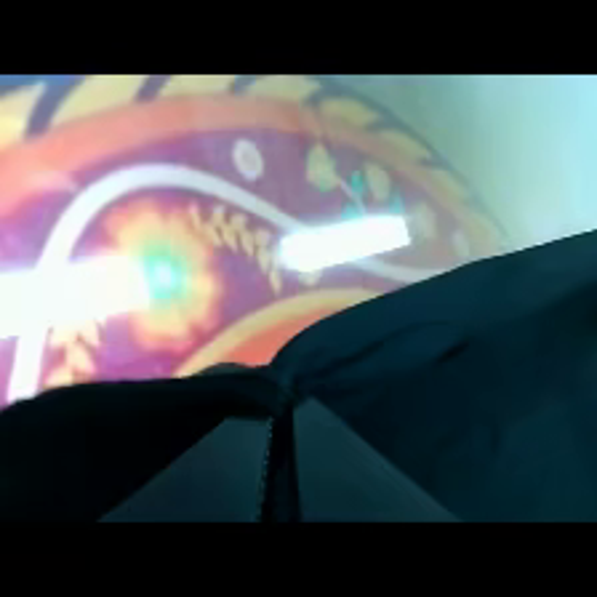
Query: Can you tell if the spot at 134,294 is more than 200 millimeters away from the camera? True or false?
Result: true
Query: how about the spot at 86,297, is it farther than 130 millimeters from the camera
True or false?
Result: true
Query: Give an estimate of the distance between the spot at 134,294 and the spot at 86,297.
Result: 22 millimeters
